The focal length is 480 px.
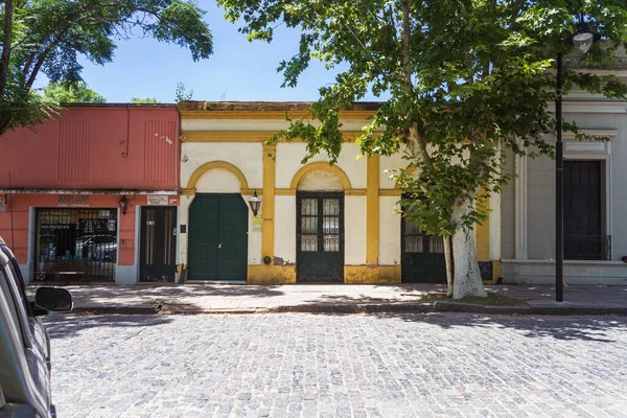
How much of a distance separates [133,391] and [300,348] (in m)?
2.42

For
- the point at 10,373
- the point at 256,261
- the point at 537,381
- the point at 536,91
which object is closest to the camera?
the point at 10,373

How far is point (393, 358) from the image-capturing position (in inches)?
236

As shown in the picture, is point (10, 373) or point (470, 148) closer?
point (10, 373)

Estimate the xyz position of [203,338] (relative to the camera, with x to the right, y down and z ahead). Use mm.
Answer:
(-1678, 1965, 7254)

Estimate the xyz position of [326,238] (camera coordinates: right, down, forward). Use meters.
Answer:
(0.38, 0.86, 13.79)

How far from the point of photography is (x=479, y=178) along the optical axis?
9.87 metres

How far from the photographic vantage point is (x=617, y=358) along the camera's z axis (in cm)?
607

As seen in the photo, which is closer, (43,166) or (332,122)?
(332,122)

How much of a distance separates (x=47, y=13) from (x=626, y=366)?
1443 centimetres

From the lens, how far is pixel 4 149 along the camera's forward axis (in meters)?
13.8

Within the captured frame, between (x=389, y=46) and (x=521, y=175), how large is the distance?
5607 millimetres

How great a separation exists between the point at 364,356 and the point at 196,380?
7.05 ft

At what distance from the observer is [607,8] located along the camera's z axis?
28.7ft

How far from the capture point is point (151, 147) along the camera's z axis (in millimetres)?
13805

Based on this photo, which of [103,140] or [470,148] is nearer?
[470,148]

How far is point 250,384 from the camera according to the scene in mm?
5020

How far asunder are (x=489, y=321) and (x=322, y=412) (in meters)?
5.57

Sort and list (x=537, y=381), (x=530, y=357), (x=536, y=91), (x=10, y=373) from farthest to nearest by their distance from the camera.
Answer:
(x=536, y=91), (x=530, y=357), (x=537, y=381), (x=10, y=373)

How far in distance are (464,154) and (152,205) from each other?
361 inches

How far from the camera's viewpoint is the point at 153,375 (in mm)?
5266

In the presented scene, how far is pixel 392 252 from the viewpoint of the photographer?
13.6 metres

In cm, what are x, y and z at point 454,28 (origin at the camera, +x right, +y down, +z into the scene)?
(289, -371, 980)
